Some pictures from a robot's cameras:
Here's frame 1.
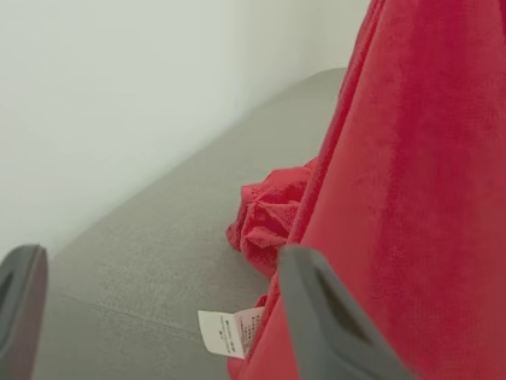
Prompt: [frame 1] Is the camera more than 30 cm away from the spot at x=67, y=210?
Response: Yes.

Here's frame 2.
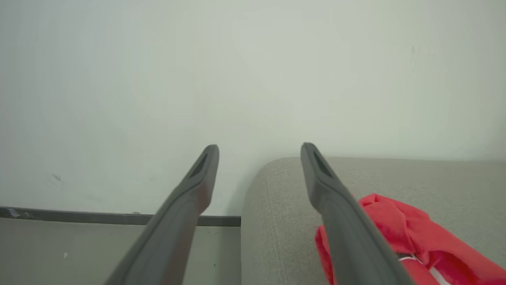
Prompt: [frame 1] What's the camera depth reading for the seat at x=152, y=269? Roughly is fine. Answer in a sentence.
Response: The seat at x=152, y=269 lies at roughly 59 cm from the camera.

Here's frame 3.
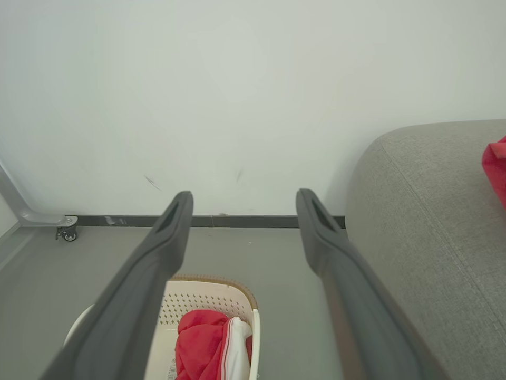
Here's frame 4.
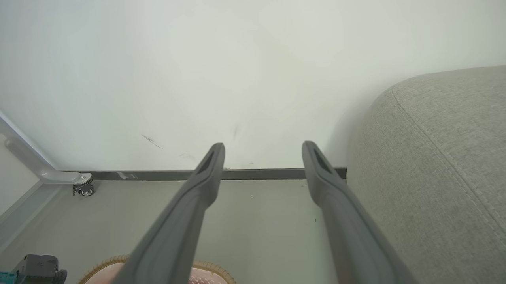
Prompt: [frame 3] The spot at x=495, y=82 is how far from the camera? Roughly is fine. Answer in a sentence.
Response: Measured from the camera, the spot at x=495, y=82 is 48 cm away.

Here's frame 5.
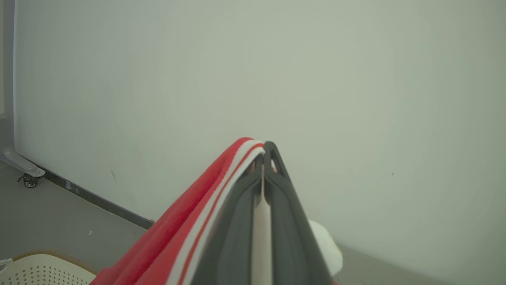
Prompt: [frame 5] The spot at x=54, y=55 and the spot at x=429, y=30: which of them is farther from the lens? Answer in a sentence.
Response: Of the spot at x=54, y=55 and the spot at x=429, y=30, the camera is farther from the spot at x=54, y=55.

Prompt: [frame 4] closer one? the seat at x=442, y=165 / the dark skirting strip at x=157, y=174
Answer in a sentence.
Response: Checking the seat at x=442, y=165 against the dark skirting strip at x=157, y=174, the one with less depth is the seat.

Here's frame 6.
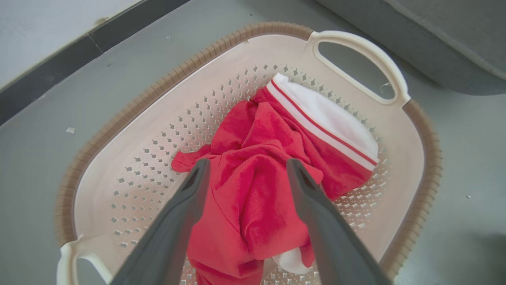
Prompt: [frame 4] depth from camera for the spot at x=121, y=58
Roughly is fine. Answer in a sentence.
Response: Measured from the camera, the spot at x=121, y=58 is 39 cm away.

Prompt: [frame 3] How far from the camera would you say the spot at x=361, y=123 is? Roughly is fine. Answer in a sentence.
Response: Along the camera's viewing axis, the spot at x=361, y=123 is 55 cm out.

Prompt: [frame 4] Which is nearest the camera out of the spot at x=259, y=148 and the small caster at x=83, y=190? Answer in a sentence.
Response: Depth-wise, of the spot at x=259, y=148 and the small caster at x=83, y=190, the nearer is the spot at x=259, y=148.

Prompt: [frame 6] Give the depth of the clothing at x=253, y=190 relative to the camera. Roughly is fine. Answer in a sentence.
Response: Looking through the camera, the clothing at x=253, y=190 is about 16 cm away.

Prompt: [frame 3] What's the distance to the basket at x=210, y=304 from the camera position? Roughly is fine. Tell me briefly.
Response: The basket at x=210, y=304 sits 50 cm from the camera.

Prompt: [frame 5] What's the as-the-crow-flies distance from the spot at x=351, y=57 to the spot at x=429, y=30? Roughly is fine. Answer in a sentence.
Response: The straight-line distance between the spot at x=351, y=57 and the spot at x=429, y=30 is 17 cm.

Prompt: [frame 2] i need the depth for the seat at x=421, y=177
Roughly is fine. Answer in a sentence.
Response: Seen from the camera, the seat at x=421, y=177 lies at a depth of 40 cm.

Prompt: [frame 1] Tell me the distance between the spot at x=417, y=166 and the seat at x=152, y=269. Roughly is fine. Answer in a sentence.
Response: Measured point to point, the spot at x=417, y=166 and the seat at x=152, y=269 are 40 cm apart.

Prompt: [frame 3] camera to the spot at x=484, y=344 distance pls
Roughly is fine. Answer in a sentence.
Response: From the lens, the spot at x=484, y=344 is about 22 cm away.

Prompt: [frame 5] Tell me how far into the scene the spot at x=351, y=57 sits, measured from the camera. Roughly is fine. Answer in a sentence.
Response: Seen from the camera, the spot at x=351, y=57 lies at a depth of 46 cm.

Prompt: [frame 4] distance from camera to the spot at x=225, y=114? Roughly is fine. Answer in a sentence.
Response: From the lens, the spot at x=225, y=114 is about 45 cm away.

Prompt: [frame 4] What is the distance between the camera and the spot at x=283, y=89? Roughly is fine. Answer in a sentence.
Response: Along the camera's viewing axis, the spot at x=283, y=89 is 39 cm out.

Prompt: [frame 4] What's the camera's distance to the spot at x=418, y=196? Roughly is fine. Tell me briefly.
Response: The spot at x=418, y=196 is at a depth of 19 cm.

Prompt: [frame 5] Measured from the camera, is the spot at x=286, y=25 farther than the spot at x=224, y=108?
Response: No.

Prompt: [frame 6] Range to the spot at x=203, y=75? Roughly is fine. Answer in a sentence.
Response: The range from the camera to the spot at x=203, y=75 is 20 cm.

